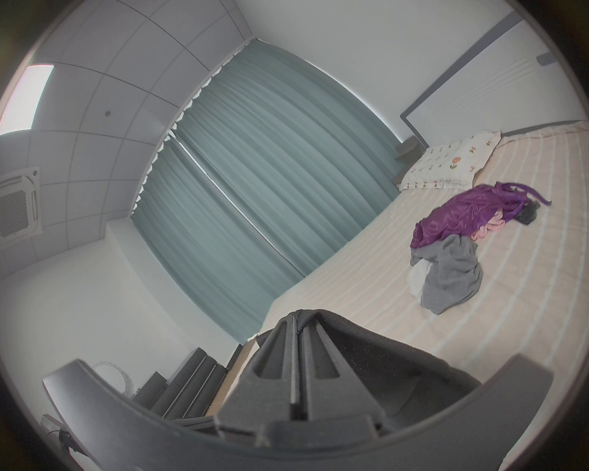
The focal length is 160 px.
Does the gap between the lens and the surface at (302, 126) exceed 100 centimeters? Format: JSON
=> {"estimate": true}
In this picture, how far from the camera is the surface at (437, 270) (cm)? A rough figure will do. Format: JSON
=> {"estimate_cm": 32}
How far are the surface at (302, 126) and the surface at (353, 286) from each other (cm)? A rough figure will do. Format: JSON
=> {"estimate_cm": 148}
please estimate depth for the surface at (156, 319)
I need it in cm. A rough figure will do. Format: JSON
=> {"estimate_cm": 165}
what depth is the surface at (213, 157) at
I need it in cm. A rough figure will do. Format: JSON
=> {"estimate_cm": 155}
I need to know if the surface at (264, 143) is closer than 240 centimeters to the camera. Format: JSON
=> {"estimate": true}
